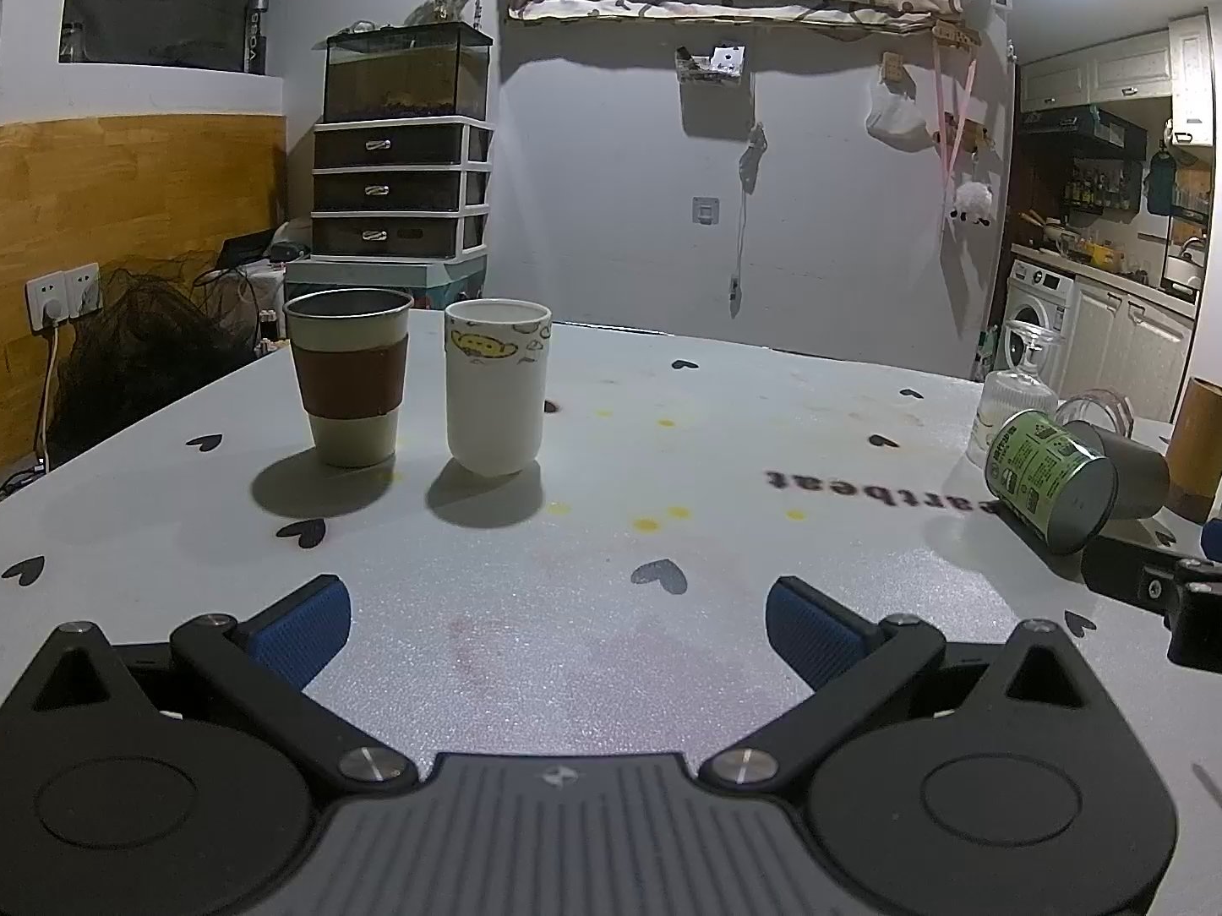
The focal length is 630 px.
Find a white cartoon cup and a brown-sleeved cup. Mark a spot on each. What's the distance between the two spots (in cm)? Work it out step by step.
White cartoon cup: pixel (497, 397), depth ~ 35.1 cm
Brown-sleeved cup: pixel (349, 376), depth ~ 34.7 cm
Offset in the image plane ~ 8.7 cm
Depth offset = 35.1 - 34.7 = 0.4 cm
Total distance = sqrt(offset in the image plane**2 + depth offset**2) = sqrt(8.7**2 + 0.4**2) = 8.7 cm
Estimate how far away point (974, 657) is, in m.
0.077
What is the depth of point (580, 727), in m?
0.207
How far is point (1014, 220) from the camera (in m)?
2.550
